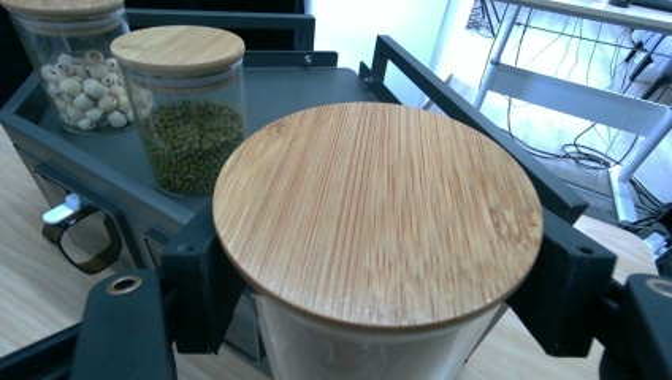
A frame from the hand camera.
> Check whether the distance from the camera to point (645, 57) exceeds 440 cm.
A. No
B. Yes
A. No
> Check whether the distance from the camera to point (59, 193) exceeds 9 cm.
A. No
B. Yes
B. Yes
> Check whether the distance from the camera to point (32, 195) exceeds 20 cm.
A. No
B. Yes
B. Yes
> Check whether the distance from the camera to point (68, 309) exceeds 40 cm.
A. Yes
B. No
B. No
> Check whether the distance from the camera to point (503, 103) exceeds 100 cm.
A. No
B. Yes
B. Yes
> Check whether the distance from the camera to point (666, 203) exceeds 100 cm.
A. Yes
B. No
A. Yes
